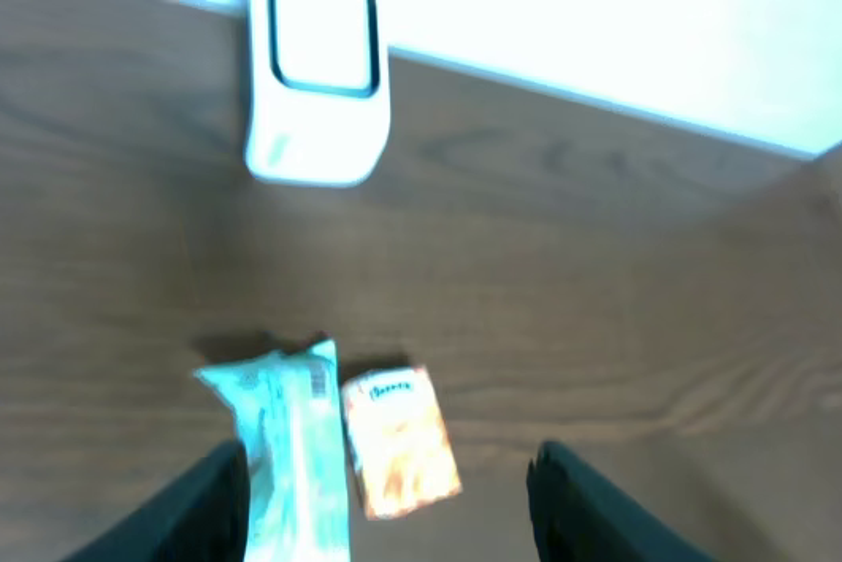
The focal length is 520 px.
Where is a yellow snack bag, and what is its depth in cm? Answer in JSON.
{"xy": [401, 451], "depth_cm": 28.9}
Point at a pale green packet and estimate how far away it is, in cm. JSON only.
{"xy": [278, 388], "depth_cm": 28.0}
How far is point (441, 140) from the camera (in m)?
0.432
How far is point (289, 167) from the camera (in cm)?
34.4
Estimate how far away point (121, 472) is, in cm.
25.3
